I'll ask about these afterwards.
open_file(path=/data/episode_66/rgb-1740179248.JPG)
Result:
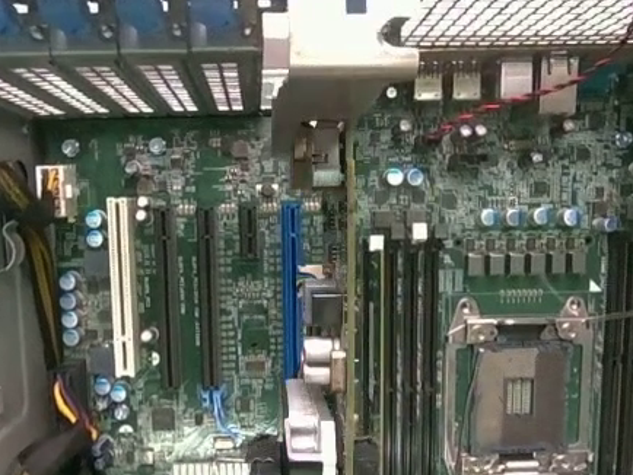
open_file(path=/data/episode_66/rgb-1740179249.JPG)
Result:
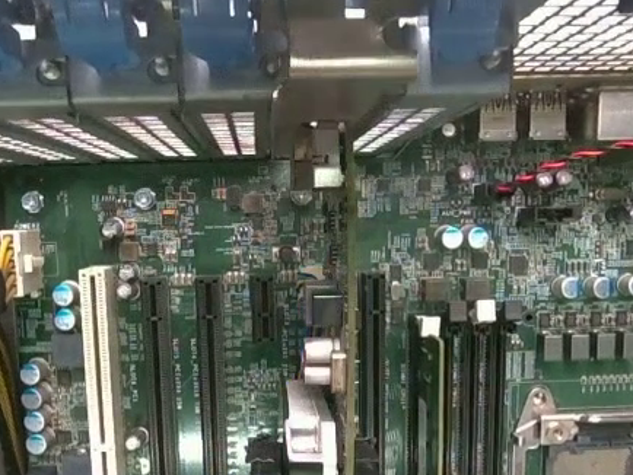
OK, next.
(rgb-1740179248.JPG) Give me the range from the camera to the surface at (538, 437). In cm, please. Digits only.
29.8
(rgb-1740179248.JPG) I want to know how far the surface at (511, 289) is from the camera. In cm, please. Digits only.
29.5
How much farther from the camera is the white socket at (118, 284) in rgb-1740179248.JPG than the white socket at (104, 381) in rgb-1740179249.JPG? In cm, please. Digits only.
6.4
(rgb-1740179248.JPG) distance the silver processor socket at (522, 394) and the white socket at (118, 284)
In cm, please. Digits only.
21.1
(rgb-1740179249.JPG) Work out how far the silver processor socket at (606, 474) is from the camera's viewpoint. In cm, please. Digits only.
23.1
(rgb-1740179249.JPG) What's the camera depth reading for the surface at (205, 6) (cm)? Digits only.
9.1
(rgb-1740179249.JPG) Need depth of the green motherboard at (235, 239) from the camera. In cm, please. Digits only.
21.7
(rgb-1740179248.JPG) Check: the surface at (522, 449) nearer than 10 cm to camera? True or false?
False
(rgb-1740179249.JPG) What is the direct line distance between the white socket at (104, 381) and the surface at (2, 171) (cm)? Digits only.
8.6
